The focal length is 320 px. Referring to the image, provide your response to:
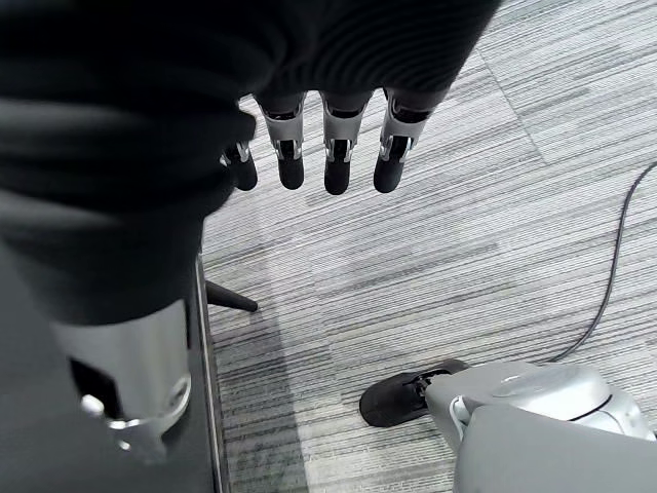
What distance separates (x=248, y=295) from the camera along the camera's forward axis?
0.636 metres

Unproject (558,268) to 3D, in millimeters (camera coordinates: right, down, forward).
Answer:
(385, 10, 511)

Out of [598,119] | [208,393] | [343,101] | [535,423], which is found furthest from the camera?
[598,119]

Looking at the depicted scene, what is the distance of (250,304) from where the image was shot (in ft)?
1.963

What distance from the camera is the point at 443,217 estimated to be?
57.6 cm

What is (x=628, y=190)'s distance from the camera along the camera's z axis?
516 millimetres

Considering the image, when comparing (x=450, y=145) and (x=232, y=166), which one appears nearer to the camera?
(x=232, y=166)

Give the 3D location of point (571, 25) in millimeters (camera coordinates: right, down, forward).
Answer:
(494, -452, 616)

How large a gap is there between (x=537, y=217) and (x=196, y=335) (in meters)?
0.550

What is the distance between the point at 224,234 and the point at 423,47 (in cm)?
65.5

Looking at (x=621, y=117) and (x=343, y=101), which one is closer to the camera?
(x=343, y=101)

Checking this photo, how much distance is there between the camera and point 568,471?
12.7 centimetres

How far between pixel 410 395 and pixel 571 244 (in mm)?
348

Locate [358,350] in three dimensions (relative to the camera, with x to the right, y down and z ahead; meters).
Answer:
(0.079, 0.151, 0.553)

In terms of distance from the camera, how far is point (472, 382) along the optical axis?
31.6 centimetres

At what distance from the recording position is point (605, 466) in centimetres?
12.1

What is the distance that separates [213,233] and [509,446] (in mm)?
639

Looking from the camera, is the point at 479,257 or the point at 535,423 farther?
the point at 479,257

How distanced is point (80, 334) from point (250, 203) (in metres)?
0.659

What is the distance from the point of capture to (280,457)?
21.38 inches

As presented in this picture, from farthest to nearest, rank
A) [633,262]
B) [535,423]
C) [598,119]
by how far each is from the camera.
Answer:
[598,119], [633,262], [535,423]

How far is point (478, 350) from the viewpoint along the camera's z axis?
0.508 meters

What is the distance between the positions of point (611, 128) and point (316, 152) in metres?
0.513
